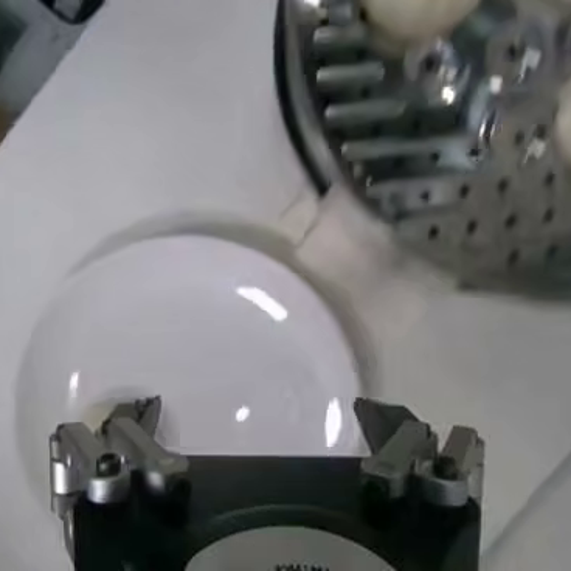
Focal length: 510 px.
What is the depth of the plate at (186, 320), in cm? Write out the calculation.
Physical span ≈ 29.2 cm
Opposite edges: (20, 379), (343, 334)
Apparent span = √((343 − 20)² + (379 − 334)²) = 326 px
Depth = focal length × physical span ÷ apparent span = 510 × 29.2 ÷ 326 = 45.7 cm
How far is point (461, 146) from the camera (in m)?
0.316
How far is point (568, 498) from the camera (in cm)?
47.9
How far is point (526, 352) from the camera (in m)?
0.471
